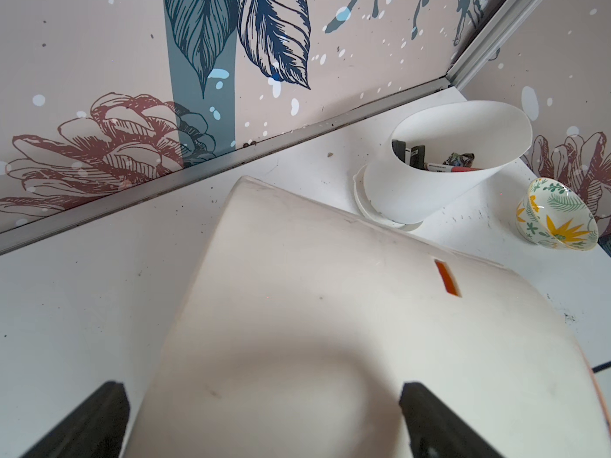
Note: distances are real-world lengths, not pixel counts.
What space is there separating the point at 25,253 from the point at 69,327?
0.097 metres

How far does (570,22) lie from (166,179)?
2.420 ft

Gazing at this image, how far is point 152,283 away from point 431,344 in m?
0.301

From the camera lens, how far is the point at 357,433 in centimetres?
9.4

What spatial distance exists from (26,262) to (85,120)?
15.9 centimetres

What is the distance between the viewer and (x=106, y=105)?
28.6 cm

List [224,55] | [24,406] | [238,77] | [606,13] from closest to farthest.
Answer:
[24,406] < [224,55] < [238,77] < [606,13]

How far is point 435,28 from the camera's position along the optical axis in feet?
1.947

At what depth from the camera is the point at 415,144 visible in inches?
17.38

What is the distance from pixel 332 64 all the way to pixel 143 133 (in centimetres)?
31.1

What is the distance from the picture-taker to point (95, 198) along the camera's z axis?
13.99 inches

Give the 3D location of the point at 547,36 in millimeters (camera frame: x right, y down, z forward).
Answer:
(444, -337, 612)

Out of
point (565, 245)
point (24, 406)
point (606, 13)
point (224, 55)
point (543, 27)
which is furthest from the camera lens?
point (543, 27)

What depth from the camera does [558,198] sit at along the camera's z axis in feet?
1.851

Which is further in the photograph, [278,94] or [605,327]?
[605,327]

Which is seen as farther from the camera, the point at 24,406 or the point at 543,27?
the point at 543,27

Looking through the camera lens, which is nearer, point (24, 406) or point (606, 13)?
point (24, 406)

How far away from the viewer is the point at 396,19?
50.0 cm

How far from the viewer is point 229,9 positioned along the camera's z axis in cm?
30.1

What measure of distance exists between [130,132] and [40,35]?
123 millimetres

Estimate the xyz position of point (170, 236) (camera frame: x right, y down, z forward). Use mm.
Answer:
(-170, 9, 348)

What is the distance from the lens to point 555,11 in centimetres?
59.1

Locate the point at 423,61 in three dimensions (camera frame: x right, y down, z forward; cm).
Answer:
(24.0, -32.6, 64.8)
